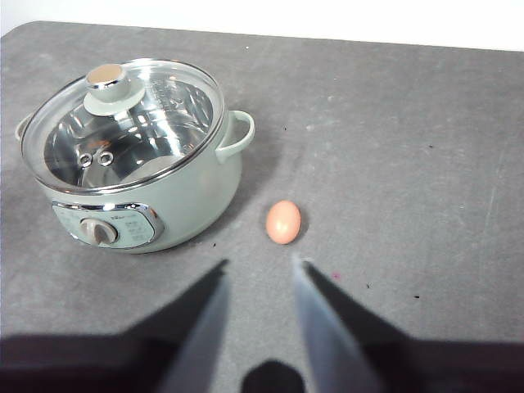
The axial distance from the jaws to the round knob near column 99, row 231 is 24 cm.
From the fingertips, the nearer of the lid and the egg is the egg.
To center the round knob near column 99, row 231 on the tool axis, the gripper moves 18 cm to the left and 11 cm down.
